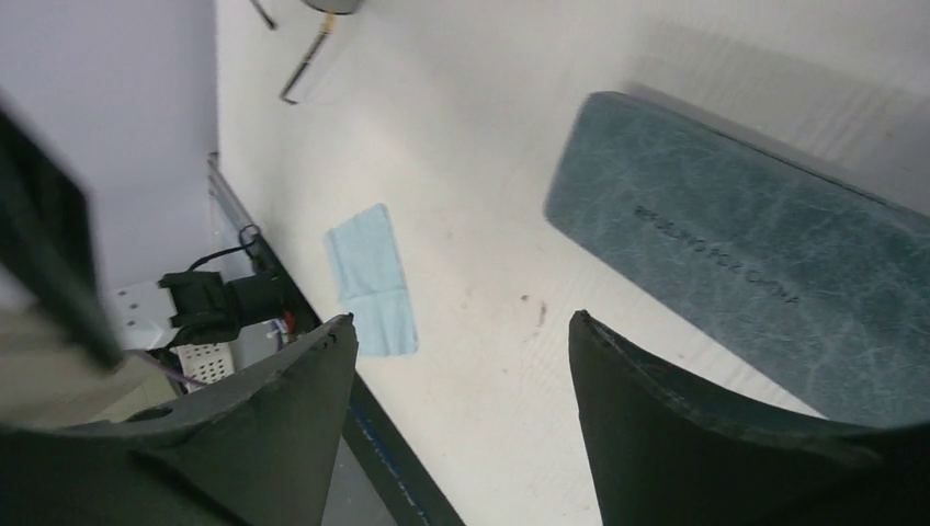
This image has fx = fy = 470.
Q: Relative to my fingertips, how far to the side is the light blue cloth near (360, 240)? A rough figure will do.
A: 9 cm left, more or less.
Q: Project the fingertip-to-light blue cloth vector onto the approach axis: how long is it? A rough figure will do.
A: 22 cm from the fingertips.
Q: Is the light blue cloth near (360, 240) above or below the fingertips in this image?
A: In the image, the light blue cloth near (360, 240) is above the fingertips.
